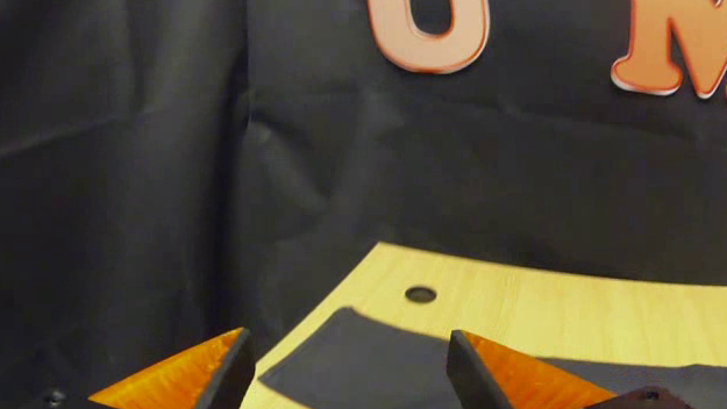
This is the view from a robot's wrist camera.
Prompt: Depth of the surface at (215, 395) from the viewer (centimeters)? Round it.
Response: 9 centimeters

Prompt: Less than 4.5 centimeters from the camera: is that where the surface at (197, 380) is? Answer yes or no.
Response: no

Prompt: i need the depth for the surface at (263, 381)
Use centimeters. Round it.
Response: 34 centimeters

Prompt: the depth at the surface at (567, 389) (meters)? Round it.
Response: 0.09 meters

